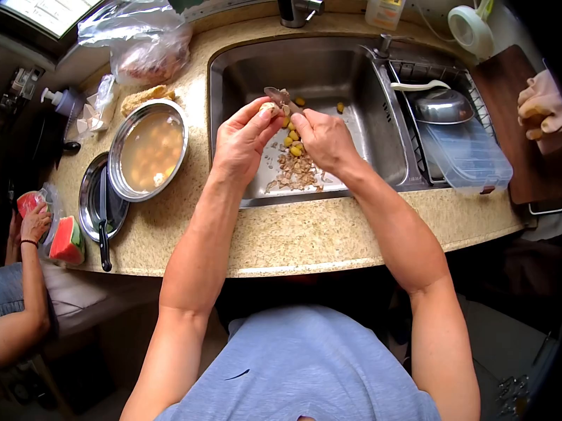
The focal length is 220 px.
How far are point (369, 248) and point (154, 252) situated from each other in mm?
390

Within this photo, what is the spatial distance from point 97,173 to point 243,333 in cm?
51.2

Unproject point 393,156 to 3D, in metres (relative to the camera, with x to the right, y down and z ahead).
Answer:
(0.248, -0.117, 0.418)

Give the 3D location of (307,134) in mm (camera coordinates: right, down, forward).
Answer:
(41, -111, 303)

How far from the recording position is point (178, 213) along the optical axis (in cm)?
36.2

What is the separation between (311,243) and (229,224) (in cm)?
12.9

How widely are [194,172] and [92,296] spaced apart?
1.831 ft

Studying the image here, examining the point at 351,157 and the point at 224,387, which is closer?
the point at 224,387

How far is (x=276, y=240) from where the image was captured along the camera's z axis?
344mm

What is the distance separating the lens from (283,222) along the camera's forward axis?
345 mm

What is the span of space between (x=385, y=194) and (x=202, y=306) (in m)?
0.31

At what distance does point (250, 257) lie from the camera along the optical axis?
346mm

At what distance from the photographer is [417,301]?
0.25 meters

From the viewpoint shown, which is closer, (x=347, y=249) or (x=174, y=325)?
(x=174, y=325)

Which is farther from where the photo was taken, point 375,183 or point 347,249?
point 347,249

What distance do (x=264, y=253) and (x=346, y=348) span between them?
0.20 m

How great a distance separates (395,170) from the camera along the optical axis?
1.376 feet

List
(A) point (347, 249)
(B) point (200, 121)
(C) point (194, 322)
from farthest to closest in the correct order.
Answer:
(B) point (200, 121) → (A) point (347, 249) → (C) point (194, 322)

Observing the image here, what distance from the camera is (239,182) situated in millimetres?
303

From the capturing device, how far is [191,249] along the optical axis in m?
0.28

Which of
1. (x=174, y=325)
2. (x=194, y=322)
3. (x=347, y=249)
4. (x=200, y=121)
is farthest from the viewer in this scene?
(x=200, y=121)

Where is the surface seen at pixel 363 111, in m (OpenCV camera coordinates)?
(0.235, -0.270, 0.523)

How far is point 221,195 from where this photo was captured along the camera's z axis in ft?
0.97
